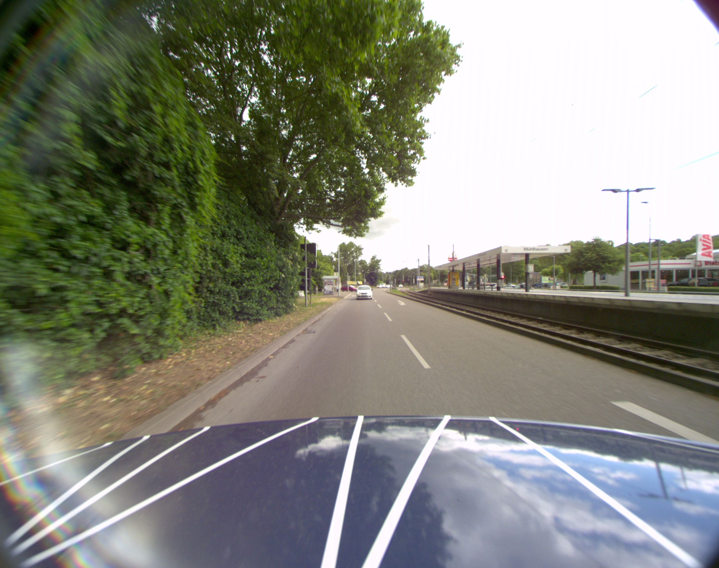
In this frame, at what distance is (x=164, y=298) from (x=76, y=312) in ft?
3.81

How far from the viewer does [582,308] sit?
9.14 m

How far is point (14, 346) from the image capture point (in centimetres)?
244

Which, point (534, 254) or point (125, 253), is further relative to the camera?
point (534, 254)

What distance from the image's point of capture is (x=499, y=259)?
1937cm

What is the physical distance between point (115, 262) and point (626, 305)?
12.0 metres

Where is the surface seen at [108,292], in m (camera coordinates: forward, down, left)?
(3.53, 0.12, 3.43)

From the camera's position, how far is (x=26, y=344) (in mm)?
2555

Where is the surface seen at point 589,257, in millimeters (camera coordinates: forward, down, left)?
(32464, -3397, -29397)

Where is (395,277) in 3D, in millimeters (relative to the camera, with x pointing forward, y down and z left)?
(55458, -1474, -7824)

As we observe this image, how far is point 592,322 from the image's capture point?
31.0 ft

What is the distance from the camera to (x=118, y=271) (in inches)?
135

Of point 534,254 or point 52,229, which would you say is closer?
point 52,229

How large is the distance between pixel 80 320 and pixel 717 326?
1221 centimetres

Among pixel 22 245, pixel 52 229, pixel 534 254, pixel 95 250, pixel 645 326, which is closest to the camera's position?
pixel 22 245

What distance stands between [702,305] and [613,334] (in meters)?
2.05

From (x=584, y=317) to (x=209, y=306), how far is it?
13.0 m

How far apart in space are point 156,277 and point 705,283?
52.6 m

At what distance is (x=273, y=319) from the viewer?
10.8 m

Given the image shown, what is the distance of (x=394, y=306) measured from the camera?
18.5 meters

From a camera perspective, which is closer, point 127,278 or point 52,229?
point 52,229

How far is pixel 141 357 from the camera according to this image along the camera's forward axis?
3876 millimetres

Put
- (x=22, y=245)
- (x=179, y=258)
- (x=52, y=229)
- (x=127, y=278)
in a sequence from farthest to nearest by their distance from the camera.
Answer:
(x=179, y=258), (x=127, y=278), (x=52, y=229), (x=22, y=245)
